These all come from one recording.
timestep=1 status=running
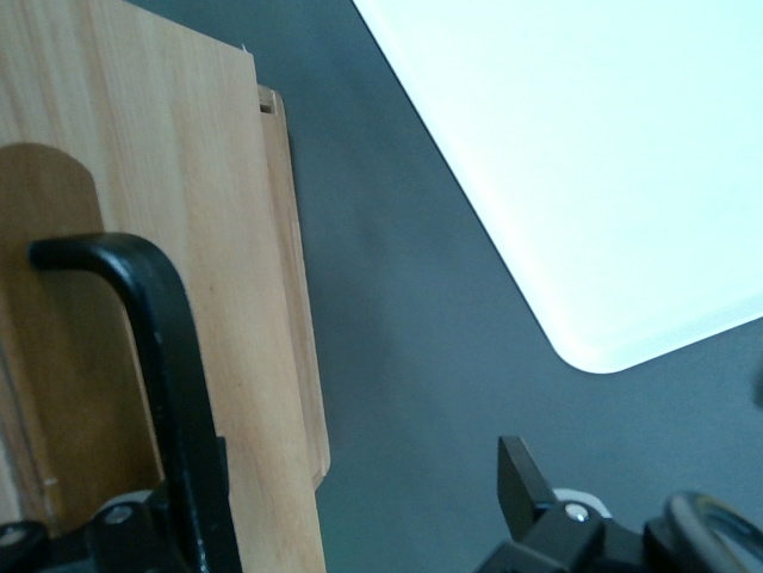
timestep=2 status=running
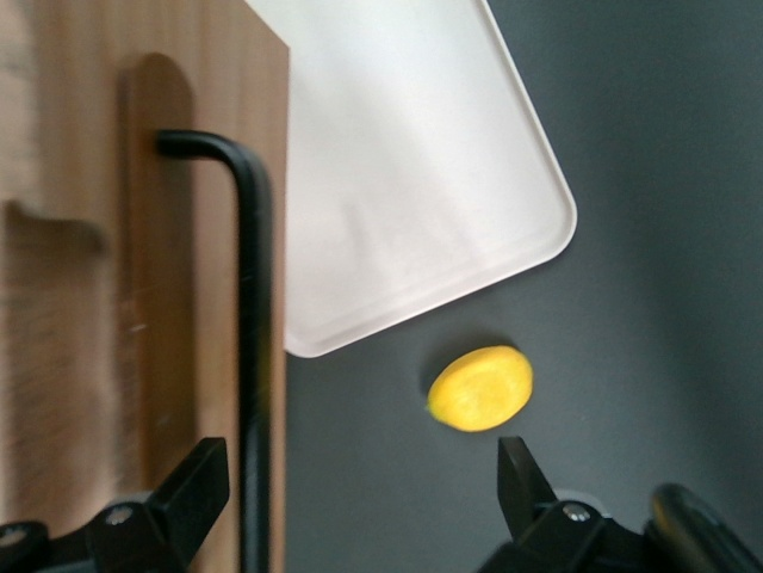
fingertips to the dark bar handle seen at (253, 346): 50 millimetres
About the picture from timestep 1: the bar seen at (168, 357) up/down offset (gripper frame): up 44 millimetres
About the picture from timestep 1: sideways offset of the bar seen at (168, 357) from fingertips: left 38 millimetres
